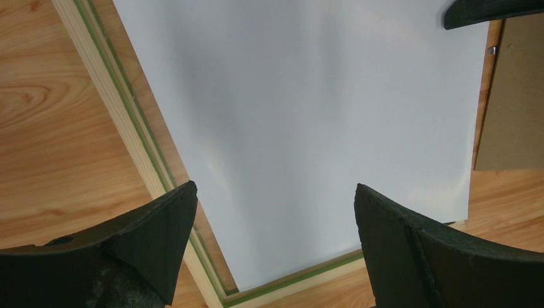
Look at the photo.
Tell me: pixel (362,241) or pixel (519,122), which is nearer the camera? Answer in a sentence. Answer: Comparing how far pixel (362,241) and pixel (519,122) are from the camera, the nearer is pixel (362,241).
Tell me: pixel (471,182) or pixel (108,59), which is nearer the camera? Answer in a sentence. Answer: Comparing how far pixel (471,182) and pixel (108,59) are from the camera, the nearer is pixel (108,59).
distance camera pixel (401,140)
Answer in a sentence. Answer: The distance between the lens and pixel (401,140) is 32.0 centimetres.
